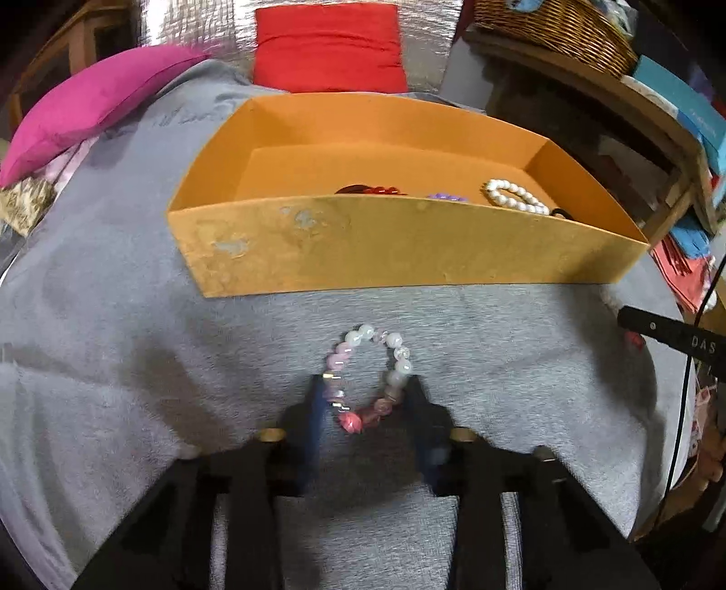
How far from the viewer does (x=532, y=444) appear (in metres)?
0.113

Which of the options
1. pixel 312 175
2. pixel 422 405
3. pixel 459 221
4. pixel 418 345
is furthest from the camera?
pixel 312 175

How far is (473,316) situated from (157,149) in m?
0.426

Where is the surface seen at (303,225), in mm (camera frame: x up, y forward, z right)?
(36, 111, -25)

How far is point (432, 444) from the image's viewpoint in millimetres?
77

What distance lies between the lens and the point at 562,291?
0.572ft

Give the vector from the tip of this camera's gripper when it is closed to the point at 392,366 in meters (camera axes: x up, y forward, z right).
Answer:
(0.008, 0.002, 0.015)

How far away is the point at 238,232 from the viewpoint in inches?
4.19

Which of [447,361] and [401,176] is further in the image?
[401,176]

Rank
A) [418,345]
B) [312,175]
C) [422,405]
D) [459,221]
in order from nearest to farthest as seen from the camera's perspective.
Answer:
1. [422,405]
2. [459,221]
3. [418,345]
4. [312,175]

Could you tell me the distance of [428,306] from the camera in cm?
15.3

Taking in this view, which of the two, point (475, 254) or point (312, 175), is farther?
point (312, 175)

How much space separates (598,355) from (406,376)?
153 mm

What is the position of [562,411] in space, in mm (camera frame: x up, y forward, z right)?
(-58, 123, 116)

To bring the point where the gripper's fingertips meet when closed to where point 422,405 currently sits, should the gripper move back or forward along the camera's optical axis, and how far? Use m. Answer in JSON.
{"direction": "back", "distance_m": 0.034}

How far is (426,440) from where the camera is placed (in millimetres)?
79

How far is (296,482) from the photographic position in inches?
2.57

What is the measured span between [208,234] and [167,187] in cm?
18.7

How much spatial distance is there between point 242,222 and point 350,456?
4.29 inches

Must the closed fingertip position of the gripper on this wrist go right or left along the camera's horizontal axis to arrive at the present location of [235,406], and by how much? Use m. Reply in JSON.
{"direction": "left", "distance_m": 0.059}

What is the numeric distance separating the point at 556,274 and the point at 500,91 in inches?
40.30

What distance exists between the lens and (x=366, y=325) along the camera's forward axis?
0.468 feet

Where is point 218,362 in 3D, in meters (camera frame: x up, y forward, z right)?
(-0.026, 0.126, -0.073)

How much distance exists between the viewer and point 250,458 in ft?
0.221

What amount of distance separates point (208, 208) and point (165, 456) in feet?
0.377

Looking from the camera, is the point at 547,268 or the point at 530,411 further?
the point at 547,268

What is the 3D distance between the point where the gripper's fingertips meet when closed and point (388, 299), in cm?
4.9
